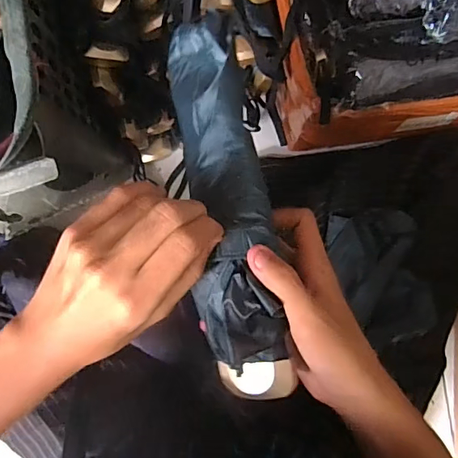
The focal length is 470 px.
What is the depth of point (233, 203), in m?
0.278
